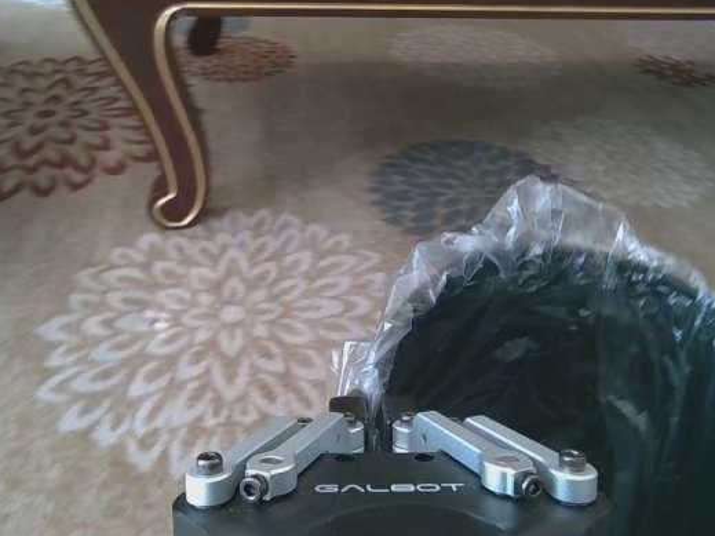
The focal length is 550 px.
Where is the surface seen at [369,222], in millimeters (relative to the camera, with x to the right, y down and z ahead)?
(19, -71, 851)

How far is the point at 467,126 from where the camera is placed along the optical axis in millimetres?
1121

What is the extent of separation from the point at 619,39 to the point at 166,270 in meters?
1.483

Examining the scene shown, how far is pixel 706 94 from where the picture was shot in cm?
132.7

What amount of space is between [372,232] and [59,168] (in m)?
0.544

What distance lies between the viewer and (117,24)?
0.612m

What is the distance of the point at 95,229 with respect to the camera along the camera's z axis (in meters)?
0.793

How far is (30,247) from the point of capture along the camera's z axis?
75.4 cm

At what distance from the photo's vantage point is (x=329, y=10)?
64.0 cm

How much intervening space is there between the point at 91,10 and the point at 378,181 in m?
0.496

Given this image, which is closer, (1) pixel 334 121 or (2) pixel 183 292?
(2) pixel 183 292

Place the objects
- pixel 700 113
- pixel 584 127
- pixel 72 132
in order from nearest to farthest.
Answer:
pixel 72 132
pixel 584 127
pixel 700 113

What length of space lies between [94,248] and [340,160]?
44.3 centimetres

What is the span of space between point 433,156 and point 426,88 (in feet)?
0.986

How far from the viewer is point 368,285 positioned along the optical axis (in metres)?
0.744

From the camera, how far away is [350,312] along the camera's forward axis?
27.69 inches

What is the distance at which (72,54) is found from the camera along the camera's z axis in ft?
4.146

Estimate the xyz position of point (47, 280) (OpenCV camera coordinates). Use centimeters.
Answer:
(-41.1, 1.6, 70.7)

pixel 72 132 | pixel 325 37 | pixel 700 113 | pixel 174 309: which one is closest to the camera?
pixel 174 309

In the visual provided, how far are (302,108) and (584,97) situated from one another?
65.6 cm

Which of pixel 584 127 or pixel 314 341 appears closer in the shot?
pixel 314 341

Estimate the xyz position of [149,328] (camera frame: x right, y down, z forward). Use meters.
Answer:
(-0.255, 0.074, 0.659)

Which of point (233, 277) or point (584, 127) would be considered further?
point (584, 127)
